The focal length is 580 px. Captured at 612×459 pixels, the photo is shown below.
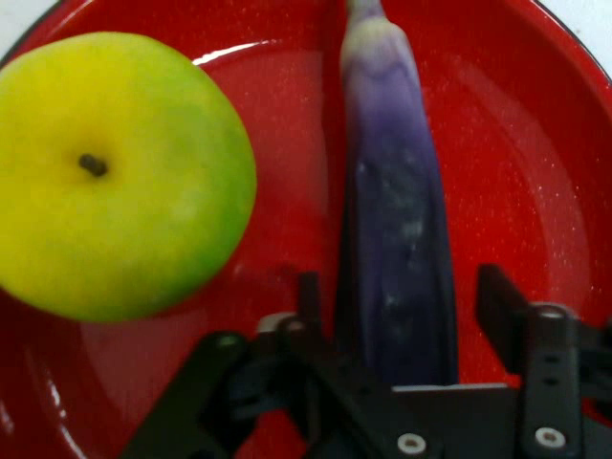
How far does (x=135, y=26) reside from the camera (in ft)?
0.678

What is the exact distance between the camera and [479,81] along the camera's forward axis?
0.224 meters

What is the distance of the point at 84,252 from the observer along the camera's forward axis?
14.9cm

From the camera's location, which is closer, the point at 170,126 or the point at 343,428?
the point at 343,428

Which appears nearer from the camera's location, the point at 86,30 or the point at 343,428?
the point at 343,428

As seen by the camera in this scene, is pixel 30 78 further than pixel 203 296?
No

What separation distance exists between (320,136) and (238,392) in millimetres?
113

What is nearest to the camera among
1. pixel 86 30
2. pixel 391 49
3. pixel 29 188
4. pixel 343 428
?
pixel 343 428

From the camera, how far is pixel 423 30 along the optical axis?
0.218 m

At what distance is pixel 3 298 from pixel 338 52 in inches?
5.79

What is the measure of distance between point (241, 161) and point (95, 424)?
0.328 feet

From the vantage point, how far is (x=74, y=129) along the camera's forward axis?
152mm

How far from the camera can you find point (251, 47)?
8.67 inches

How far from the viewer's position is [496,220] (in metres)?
0.217

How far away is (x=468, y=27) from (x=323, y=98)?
5.9 cm

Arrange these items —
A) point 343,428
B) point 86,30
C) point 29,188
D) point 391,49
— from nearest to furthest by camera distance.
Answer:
point 343,428 → point 29,188 → point 391,49 → point 86,30

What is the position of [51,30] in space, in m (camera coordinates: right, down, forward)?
(-0.085, -0.066, 0.195)

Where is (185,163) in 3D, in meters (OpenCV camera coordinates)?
(-0.033, -0.018, 0.156)

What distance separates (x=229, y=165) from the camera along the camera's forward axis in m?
0.167

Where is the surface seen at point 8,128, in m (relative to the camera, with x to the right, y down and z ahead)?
(-0.077, -0.026, 0.151)

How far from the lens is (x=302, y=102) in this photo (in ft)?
0.717

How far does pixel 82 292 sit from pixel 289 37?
0.406ft

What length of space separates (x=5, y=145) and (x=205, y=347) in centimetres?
7.4
